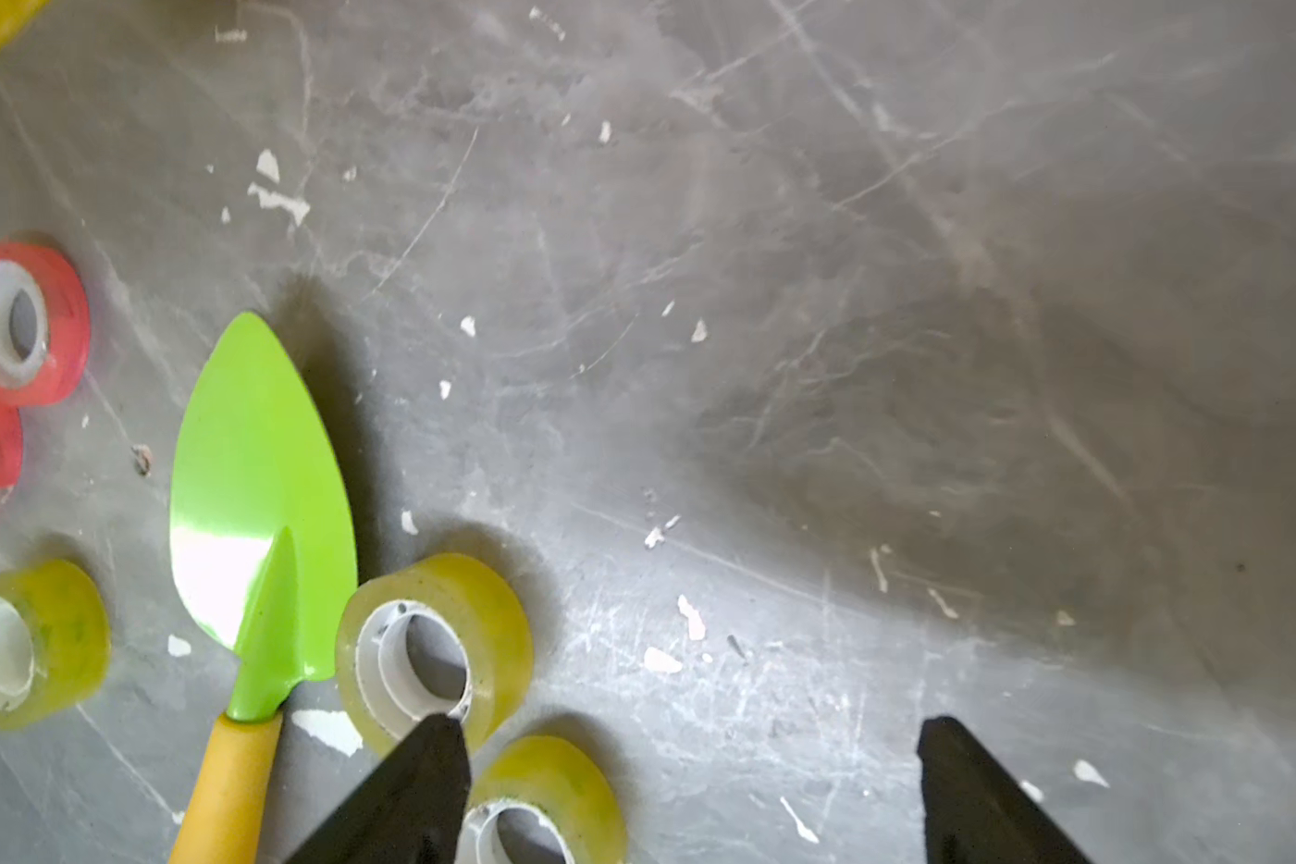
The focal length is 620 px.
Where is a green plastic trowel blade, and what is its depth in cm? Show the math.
Position in the image: (262, 515)
Endpoints: (209, 360), (300, 681)
Apparent size = sqrt((300 - 209)^2 + (681 - 360)^2) = 334 px
True size ≈ 9.3 cm
Depth = focal length * true size / apparent size = 620 * 9.3 / 334 = 17.3 cm
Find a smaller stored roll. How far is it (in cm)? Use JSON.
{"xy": [539, 800], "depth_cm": 15.2}
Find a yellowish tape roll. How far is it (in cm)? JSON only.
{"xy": [27, 619], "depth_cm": 20.2}
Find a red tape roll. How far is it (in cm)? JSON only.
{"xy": [15, 272], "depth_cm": 21.0}
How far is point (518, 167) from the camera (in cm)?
16.4
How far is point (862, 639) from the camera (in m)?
0.146
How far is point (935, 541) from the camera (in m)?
0.141
